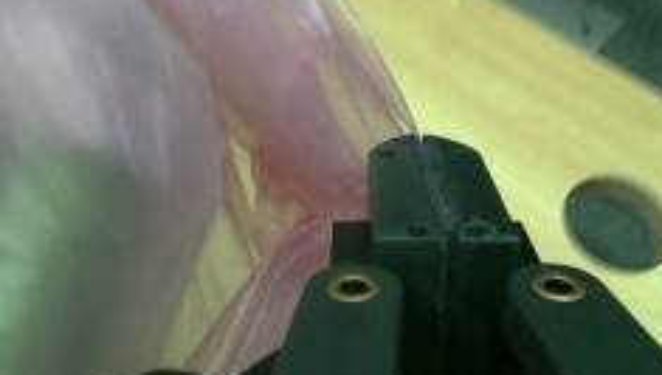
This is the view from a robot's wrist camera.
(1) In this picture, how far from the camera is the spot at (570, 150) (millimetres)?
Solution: Roughly 293 mm
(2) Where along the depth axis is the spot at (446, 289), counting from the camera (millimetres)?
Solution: Roughly 80 mm
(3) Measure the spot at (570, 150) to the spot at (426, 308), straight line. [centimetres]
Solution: Roughly 24.0 cm
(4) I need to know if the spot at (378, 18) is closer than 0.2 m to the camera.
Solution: No
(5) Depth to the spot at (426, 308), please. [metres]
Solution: Roughly 0.080 m
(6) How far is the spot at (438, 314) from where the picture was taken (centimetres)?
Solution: Roughly 8.0 cm
